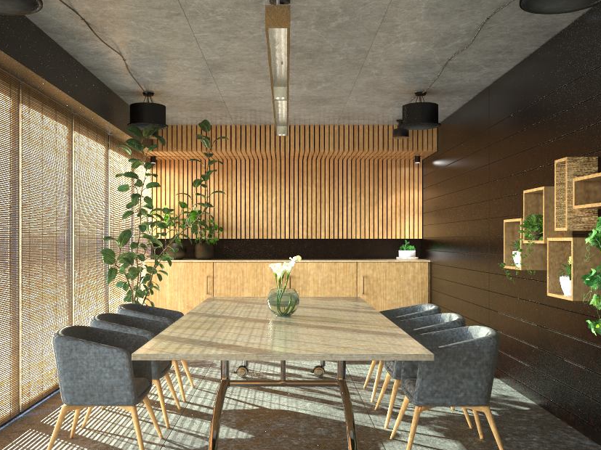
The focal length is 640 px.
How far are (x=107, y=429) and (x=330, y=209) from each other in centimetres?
692

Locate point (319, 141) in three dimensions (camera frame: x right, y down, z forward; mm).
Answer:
(312, -1394, 10765)

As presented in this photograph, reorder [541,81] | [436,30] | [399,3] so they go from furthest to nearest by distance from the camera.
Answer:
[541,81]
[436,30]
[399,3]

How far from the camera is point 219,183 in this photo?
11820 mm

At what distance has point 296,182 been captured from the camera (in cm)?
1165

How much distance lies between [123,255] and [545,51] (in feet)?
18.1

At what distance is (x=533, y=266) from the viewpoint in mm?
6141

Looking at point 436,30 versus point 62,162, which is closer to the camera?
point 436,30

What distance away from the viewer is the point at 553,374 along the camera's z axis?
19.6ft

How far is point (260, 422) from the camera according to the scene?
18.6 ft

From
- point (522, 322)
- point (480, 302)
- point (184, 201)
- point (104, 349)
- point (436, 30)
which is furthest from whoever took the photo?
point (184, 201)

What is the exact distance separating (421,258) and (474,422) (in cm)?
617

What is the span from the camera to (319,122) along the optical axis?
10.3 meters

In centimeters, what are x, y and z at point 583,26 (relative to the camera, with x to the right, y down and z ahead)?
(234, -164, 545)

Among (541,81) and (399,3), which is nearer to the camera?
(399,3)

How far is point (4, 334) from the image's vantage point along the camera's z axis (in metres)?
5.46

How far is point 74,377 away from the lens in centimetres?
457

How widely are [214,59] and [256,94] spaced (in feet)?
5.51

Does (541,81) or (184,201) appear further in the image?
(184,201)

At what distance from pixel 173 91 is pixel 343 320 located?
13.6 ft

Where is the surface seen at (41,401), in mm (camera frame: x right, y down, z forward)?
(-2579, 1764, 6317)

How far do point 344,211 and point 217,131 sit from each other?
2.74 metres

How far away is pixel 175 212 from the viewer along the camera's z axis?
38.0ft
